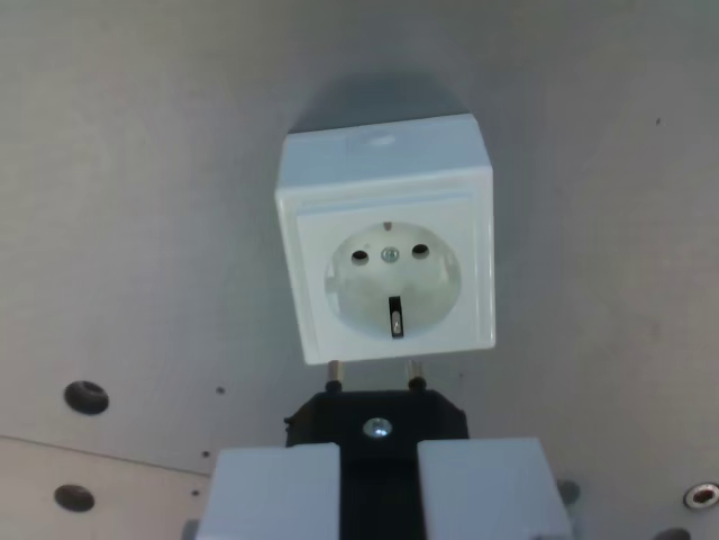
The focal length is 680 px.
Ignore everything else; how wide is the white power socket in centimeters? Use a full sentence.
For the white power socket, the width is 6 centimeters.
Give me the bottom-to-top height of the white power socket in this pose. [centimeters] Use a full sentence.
In this pose, the height of the white power socket is 5 centimeters.
